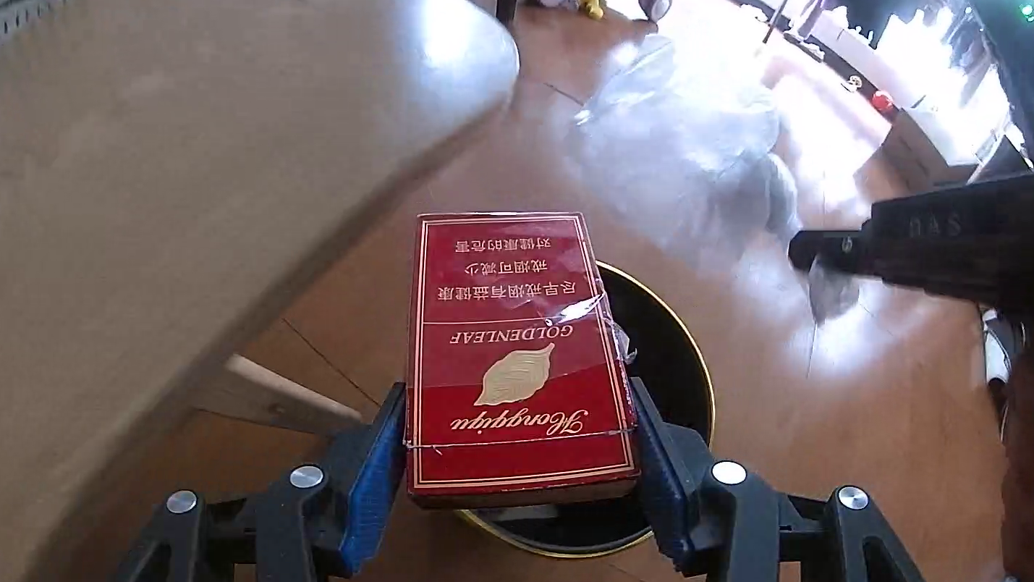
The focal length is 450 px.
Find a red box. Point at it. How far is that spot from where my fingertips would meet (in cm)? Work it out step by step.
Where the fingertips would meet: at (512, 394), depth ~ 13.1 cm
Red box: at (520, 411), depth ~ 10.2 cm
Forward = object depth - fingertip depth = 10.2 - 13.1 = -2.9 cm
Right of the fingertips ~ 0.2 cm
Down from the fingertips ~ -0.3 cm
Distance = sqrt(forward**2 + right**2 + down**2) = sqrt((-2.9)**2 + 0.2**2 + (-0.3)**2) = 2.9 cm
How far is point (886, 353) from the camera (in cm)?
82.6
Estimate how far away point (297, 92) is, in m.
0.16
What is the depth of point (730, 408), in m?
0.65
